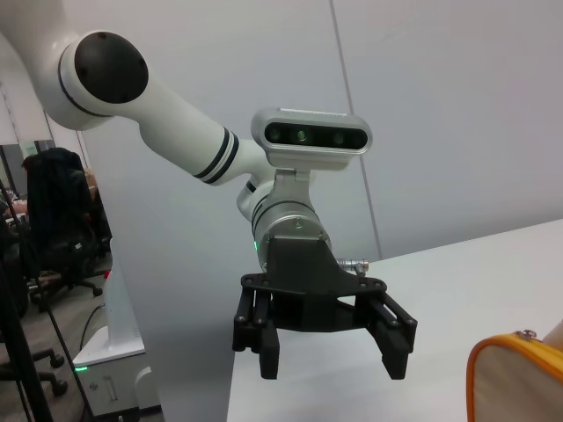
Operator: Which is at a greater distance from the camera, the surface at (x=221, y=352) or the surface at (x=348, y=398)?
Robot: surface at (x=221, y=352)
Operator: What depth does the camera see the surface at (x=395, y=403) at (mm)? Digits only.
Robot: 454
Operator: Is the surface at (x=76, y=329) farther from the camera than the surface at (x=503, y=281), or is it the other way around?
Robot: surface at (x=76, y=329)
Operator: What distance separates the surface at (x=428, y=244) from the camera (mm)? Digits only.
Robot: 859
Operator: How distant is the surface at (x=395, y=403) from the surface at (x=221, y=352) (mm)? Digits only.
Robot: 466
Operator: For this image, determine the depth of the surface at (x=183, y=332). Measure in mm. Digits only.
Robot: 861
Operator: How distant is the surface at (x=503, y=281) from the surface at (x=428, y=244) (mm)? Digits only.
Robot: 216
Operator: How far do you reckon the surface at (x=76, y=329) is from the surface at (x=183, y=332) (mm)? Digits only.
Robot: 2431
